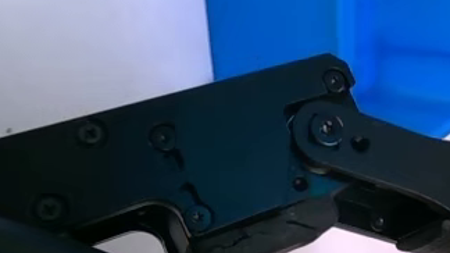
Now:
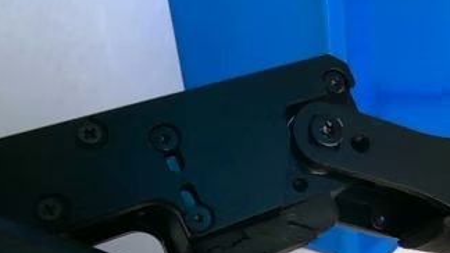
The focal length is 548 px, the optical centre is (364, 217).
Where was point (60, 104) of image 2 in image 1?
[99, 36]
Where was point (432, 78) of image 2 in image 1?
[428, 41]
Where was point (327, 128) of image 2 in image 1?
on the gripper
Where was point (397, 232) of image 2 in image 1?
on the gripper
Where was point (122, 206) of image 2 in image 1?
on the gripper
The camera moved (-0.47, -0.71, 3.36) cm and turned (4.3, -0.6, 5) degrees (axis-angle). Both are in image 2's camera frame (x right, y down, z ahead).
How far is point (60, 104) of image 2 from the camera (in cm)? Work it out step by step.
Match in image 1: (99, 36)
Lens distortion: small
Without the rotation = (99, 36) rotated by (-4.3, 0.6, -5) degrees = (99, 104)
Parallax in x = 99 - 60 = 39 px
Pixels from centre = 99 - 364 = -265 px
Depth = (focal length · move right - pixels from centre · move ahead) / parallax = (548 · (-0.47) - (-265) · 3.36) / 39 = (-257.56 - (-890.4)) / 39 = 632.84 / 39 = 16.2 cm
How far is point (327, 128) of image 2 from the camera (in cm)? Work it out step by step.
Match in image 1: it moves with the camera, so can't triangulate
Depth by eye ≈ 8.3 cm
